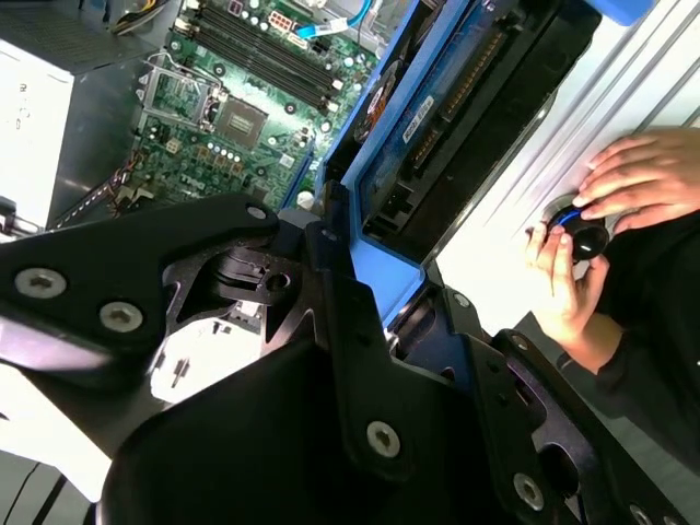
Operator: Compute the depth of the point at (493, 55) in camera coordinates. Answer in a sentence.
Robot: From the lens, the point at (493, 55) is about 11.5 centimetres away.
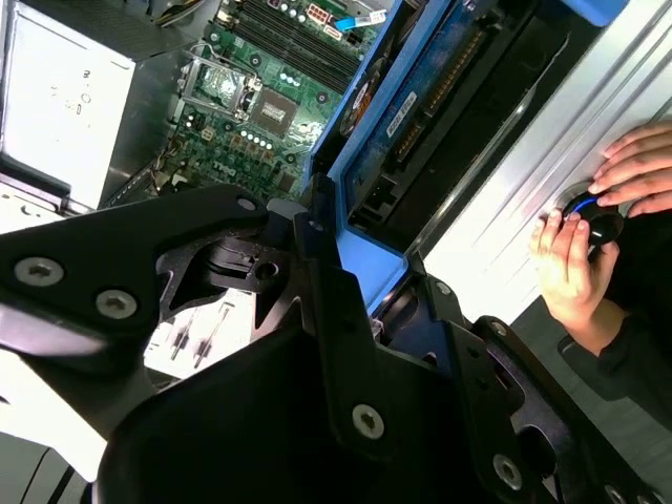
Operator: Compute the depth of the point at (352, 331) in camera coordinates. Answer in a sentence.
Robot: From the lens, the point at (352, 331) is about 8.2 centimetres away.
